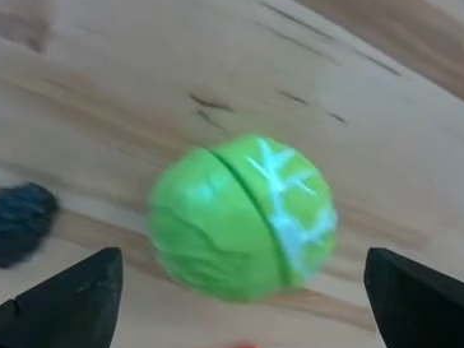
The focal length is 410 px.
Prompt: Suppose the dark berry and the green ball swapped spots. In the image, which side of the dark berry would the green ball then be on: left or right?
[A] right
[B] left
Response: B

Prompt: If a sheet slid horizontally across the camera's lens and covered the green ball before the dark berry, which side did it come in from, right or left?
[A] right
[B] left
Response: A

